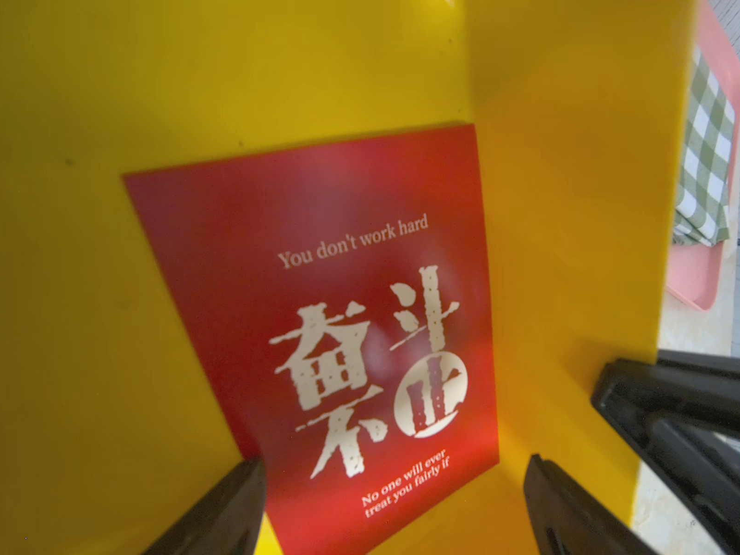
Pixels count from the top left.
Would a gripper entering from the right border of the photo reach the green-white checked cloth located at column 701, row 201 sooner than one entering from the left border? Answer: yes
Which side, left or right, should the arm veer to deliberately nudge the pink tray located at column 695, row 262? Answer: right
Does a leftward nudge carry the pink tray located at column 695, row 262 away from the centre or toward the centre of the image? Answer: toward the centre
